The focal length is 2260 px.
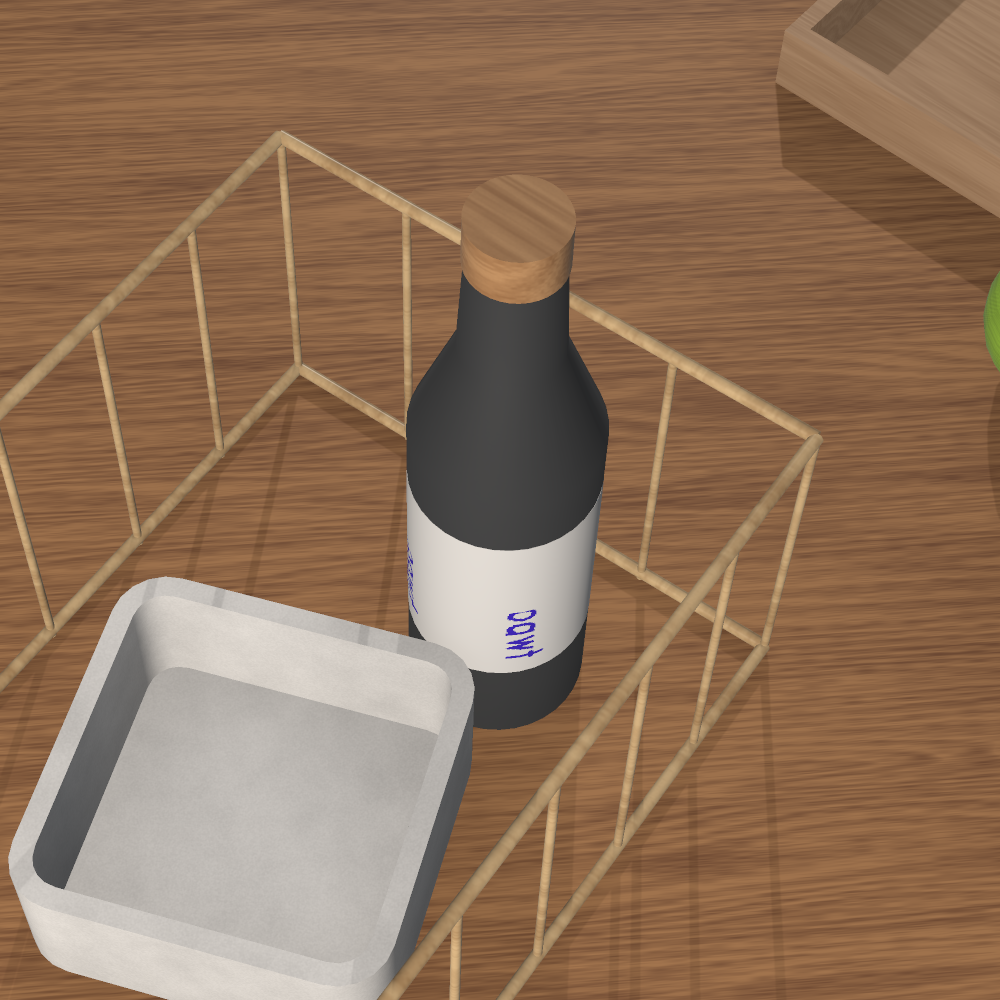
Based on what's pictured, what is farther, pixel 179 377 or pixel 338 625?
pixel 179 377

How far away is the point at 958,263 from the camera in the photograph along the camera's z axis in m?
0.883

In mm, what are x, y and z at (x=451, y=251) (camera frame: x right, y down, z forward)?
(-19, -97, 880)

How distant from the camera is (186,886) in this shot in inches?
28.69

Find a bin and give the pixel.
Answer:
(245, 800)

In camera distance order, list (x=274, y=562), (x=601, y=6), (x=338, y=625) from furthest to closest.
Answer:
1. (x=601, y=6)
2. (x=274, y=562)
3. (x=338, y=625)

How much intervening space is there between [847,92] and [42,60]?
329mm

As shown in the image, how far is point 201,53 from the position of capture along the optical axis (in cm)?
93.3

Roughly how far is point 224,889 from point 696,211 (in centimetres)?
33.6

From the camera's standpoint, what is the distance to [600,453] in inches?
25.98

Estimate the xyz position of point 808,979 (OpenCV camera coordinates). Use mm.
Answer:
(98, 153, 720)

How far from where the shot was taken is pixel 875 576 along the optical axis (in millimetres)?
804

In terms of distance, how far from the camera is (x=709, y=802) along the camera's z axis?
753 millimetres

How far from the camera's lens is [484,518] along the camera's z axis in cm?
65.7

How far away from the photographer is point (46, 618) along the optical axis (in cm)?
77.0

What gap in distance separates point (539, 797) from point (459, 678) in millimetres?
116

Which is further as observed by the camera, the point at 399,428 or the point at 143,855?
the point at 399,428

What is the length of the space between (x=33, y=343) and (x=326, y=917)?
259 mm
